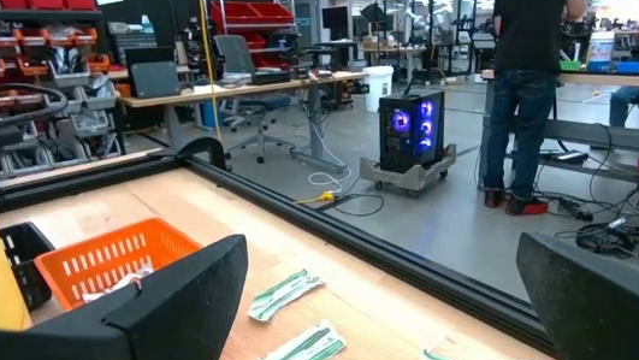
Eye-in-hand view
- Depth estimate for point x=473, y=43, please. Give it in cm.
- 403.4 cm
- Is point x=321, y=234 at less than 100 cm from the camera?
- Yep
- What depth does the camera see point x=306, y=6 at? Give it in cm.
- 416.3 cm
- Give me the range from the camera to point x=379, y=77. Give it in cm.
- 339.1 cm
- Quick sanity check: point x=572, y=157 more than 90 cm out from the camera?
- Yep
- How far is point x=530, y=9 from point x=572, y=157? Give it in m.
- 0.828 m
